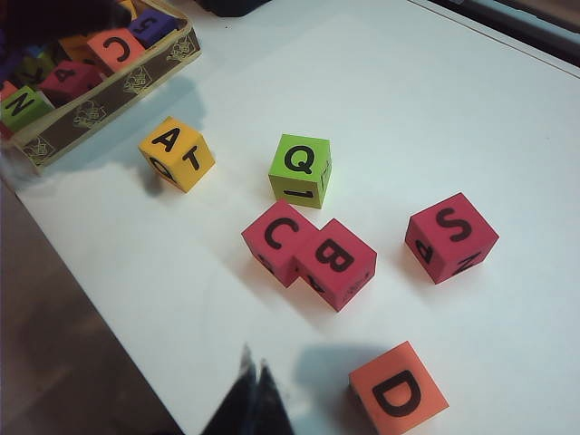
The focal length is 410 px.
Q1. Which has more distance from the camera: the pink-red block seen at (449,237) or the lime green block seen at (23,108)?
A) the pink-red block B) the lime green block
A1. B

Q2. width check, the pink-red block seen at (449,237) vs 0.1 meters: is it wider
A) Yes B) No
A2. B

